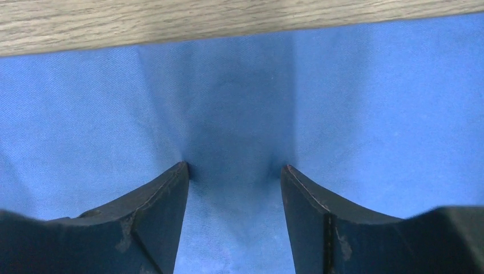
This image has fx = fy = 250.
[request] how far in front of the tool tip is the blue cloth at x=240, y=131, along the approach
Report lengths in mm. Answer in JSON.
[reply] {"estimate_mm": 13}
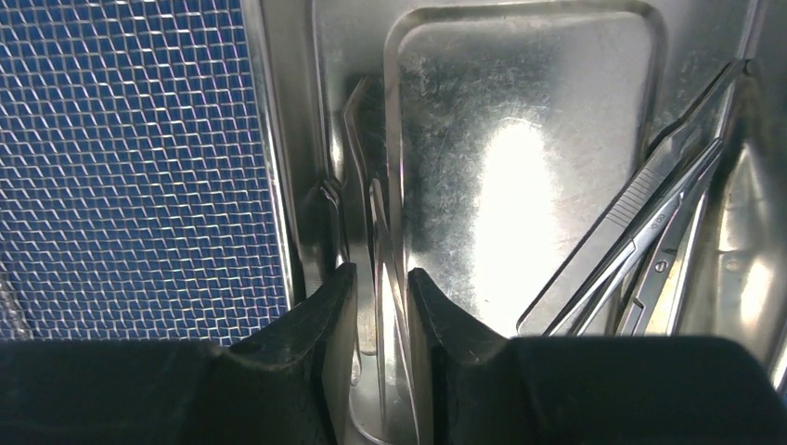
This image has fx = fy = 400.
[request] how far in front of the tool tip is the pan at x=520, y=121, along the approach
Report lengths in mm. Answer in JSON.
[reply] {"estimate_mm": 40}
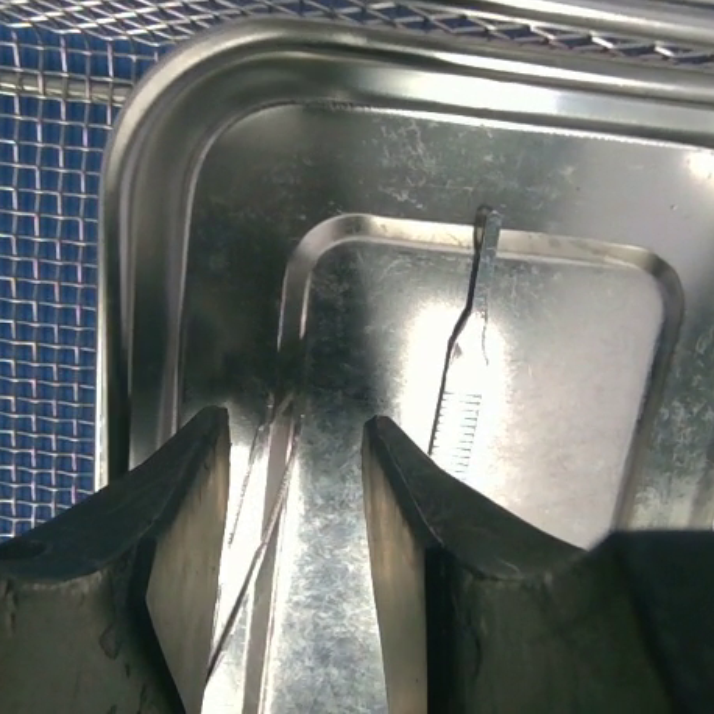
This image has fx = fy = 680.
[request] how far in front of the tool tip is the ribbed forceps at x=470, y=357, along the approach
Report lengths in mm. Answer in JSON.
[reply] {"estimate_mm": 20}
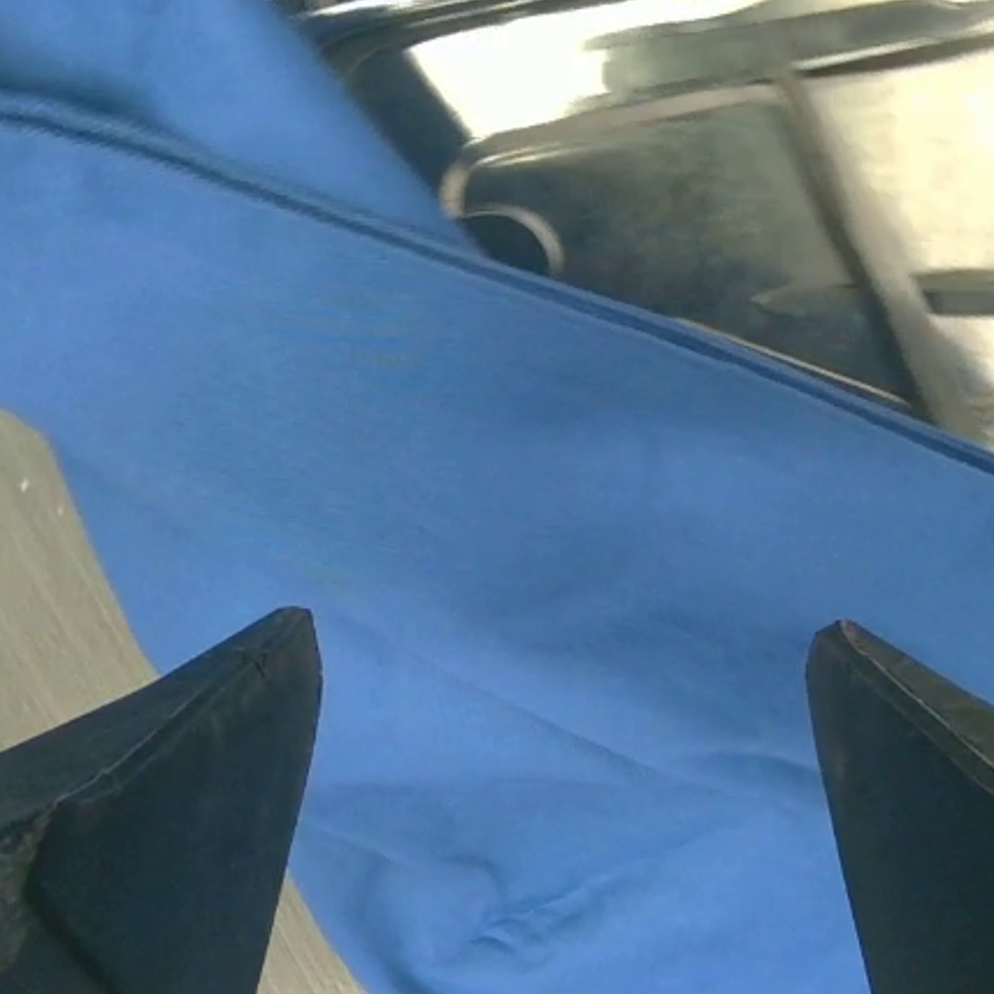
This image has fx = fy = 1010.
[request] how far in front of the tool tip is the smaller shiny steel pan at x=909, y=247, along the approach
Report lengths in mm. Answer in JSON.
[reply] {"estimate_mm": 137}
